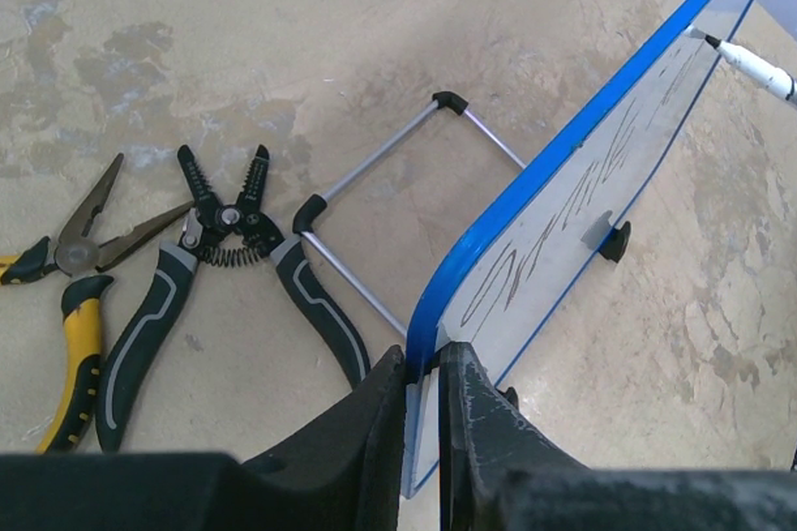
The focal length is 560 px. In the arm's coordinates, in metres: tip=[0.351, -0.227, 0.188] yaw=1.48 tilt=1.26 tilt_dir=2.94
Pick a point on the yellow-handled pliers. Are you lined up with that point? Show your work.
Yellow-handled pliers: pixel (72, 255)
Going straight down, the gripper lands at: (432, 352)
Error right in the picture: about -0.135 m
Error up in the picture: about 0.071 m
Picture right, in the arm's axes = (cos(yaw), sin(yaw)) = (cos(1.48), sin(1.48)) = (0.091, 0.996)
Picture up, in the arm's axes = (-sin(yaw), cos(yaw)) = (-0.996, 0.091)
Move = error right * picture right + error up * picture up = -0.135 * (0.091, 0.996) + 0.071 * (-0.996, 0.091) = (-0.083, -0.128) m
New position = tip + move = (0.351, -0.227) + (-0.083, -0.128) = (0.268, -0.355) m
Length of the move = sqrt((-0.083)^2 + (-0.128)^2) = 0.153 m
Lined up (within 0.02 m)? 0.153 >= 0.02, so no
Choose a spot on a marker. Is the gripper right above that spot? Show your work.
Marker: pixel (770, 76)
Going straight down, the gripper lands at: (432, 352)
Error right in the picture: about 0.142 m
Error up in the picture: about 0.127 m
Picture right, in the arm's axes = (cos(yaw), sin(yaw)) = (cos(1.48), sin(1.48)) = (0.091, 0.996)
Picture up, in the arm's axes = (-sin(yaw), cos(yaw)) = (-0.996, 0.091)
Move = error right * picture right + error up * picture up = 0.142 * (0.091, 0.996) + 0.127 * (-0.996, 0.091) = (-0.114, 0.153) m
New position = tip + move = (0.351, -0.227) + (-0.114, 0.153) = (0.237, -0.074) m
Length of the move = sqrt((-0.114)^2 + 0.153^2) = 0.191 m
Lined up (within 0.02 m)? 0.191 >= 0.02, so no
